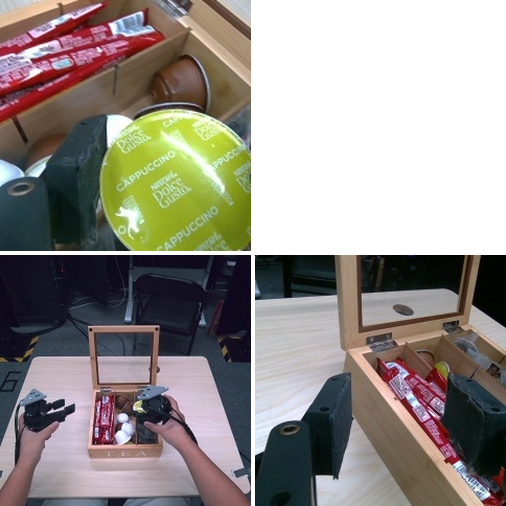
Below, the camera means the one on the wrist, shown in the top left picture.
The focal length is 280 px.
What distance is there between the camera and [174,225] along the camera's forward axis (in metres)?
0.072

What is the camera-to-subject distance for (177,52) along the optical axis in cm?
22.2

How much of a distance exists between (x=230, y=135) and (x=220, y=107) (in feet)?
0.458

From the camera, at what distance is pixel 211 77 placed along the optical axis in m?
0.212

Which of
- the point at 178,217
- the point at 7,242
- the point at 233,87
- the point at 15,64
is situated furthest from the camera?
the point at 233,87

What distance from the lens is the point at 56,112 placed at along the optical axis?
0.594 feet

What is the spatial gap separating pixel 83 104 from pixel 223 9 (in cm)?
12.3

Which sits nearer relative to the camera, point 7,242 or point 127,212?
point 7,242

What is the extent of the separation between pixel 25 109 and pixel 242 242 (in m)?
0.134

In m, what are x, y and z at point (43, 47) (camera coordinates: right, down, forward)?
(-0.053, -0.051, 0.189)

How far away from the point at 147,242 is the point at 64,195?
2.4 centimetres

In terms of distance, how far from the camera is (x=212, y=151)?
8.2cm

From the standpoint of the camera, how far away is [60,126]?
0.196 m

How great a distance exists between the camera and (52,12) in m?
0.207

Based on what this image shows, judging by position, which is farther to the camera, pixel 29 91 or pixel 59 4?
pixel 59 4

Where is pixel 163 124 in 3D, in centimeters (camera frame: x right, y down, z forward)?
(1.2, 0.0, 8.8)

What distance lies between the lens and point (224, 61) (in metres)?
0.197

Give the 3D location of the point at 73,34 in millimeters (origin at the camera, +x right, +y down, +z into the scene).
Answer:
(-36, -65, 203)

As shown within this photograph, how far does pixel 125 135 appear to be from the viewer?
86mm

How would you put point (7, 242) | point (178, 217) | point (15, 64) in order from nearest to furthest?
point (7, 242)
point (178, 217)
point (15, 64)

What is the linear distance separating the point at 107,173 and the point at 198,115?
34 mm

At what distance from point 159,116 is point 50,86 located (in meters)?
0.100

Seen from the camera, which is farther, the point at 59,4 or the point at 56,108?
the point at 59,4
